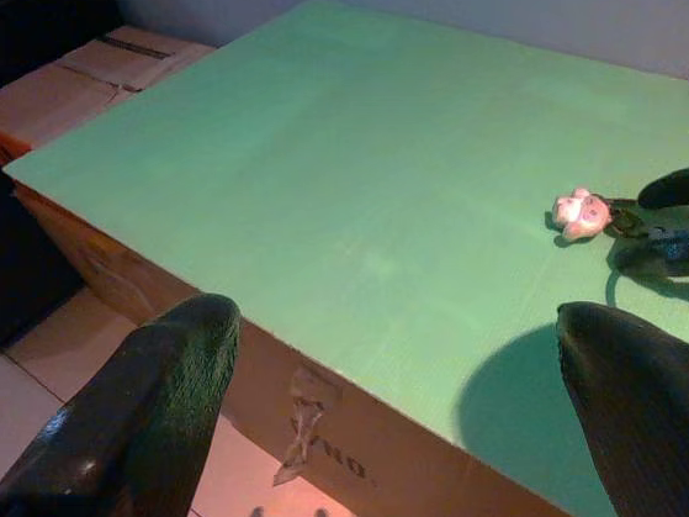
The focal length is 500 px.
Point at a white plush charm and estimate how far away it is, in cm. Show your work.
Position in the image: (581, 215)
Opposite edges: (558, 225), (605, 202)
Span in the image = √((605 - 558)² + (225 - 202)²) = 52 px
Actual span ≈ 3.5 cm
Depth = focal length × actual span / span in the image = 500 × 3.5 / 52 = 33.7 cm
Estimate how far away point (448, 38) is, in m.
0.567
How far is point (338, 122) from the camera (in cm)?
47.1
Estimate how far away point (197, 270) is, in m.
0.357
